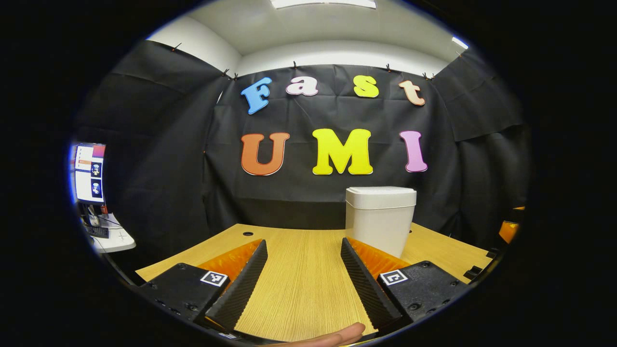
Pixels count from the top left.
1. From pixel (281,112), how far is the wooden desk @ (299,279)? No need to be exact.
About 37 inches.
2. What distance is there between pixel (414,133) and pixel (324,148)? No need to be exact.
Estimated: 24 inches.
3. The wooden desk @ (299,279) is how far from the camera? No need to be exact.
About 13 inches.
4. How far is pixel (357,140) to pixel (271,131)? No need to be exact.
Roughly 20 inches.
5. How much distance separates the camera from pixel (414,133)? No need to be exact.
I'd say 30 inches.
6. how far away is pixel (434,134) from pixel (304,180)
No need to be exact.
Estimated: 36 inches.
